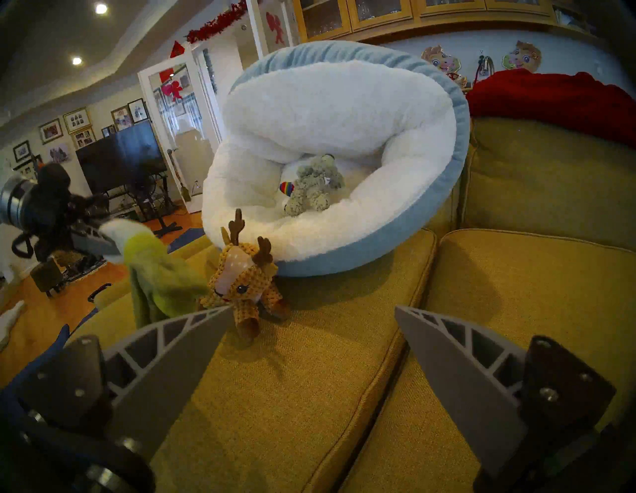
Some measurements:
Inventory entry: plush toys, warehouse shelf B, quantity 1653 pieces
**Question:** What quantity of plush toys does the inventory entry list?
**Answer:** The entry lists 1653 pieces.

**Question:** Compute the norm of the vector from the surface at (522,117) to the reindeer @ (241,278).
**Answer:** 0.595 m.

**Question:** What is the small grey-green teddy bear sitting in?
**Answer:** A fluffy white and blue pet bed

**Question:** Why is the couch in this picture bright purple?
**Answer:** The couch isn't purple; it is a mustard yellow-brown colour.

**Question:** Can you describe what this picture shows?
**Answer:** A robot gripper points at a mustard-coloured couch holding a plush pet bed with a small stuffed bear in it and a toy reindeer in front, while another gripper holds a green and white item in a living room.

